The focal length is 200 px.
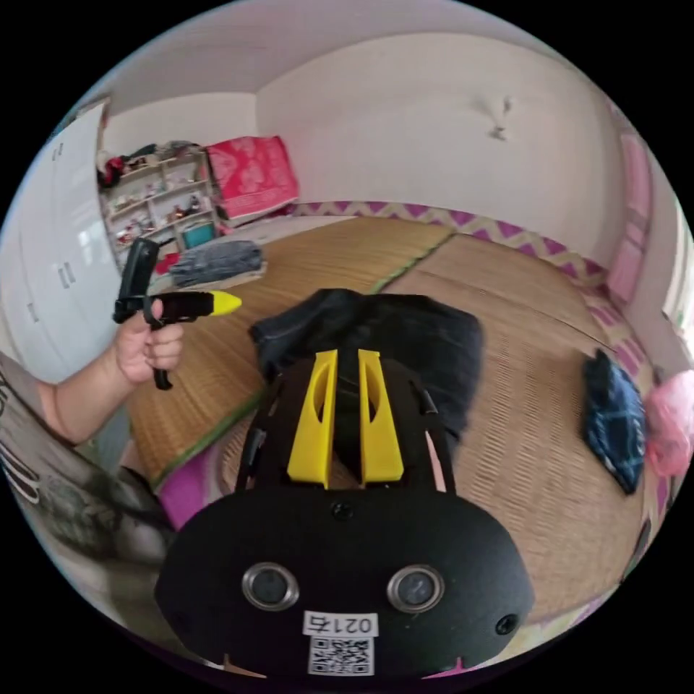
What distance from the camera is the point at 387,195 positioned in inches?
70.77

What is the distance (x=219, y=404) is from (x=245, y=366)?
0.336 ft

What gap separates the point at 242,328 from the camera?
524 mm

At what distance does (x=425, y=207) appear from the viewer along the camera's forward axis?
1.66 meters

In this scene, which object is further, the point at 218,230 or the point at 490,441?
the point at 218,230

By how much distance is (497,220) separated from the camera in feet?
4.36

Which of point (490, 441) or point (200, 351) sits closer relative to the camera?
point (490, 441)

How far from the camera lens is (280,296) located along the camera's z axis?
65.4cm

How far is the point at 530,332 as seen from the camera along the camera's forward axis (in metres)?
0.50

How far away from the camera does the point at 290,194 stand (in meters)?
2.27

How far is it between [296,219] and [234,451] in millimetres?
2736

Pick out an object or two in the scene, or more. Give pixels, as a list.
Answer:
- shelves (155, 202)
- dark blue garment (614, 418)
- pink bag (673, 423)
- woven mat (549, 462)

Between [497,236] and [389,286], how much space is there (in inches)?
63.95

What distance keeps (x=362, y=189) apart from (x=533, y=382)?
247.7 cm

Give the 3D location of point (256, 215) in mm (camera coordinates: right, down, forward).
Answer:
(-1232, -1806, 2177)

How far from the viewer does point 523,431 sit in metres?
0.28

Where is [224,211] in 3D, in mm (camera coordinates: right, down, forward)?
(-1569, -1773, 1914)
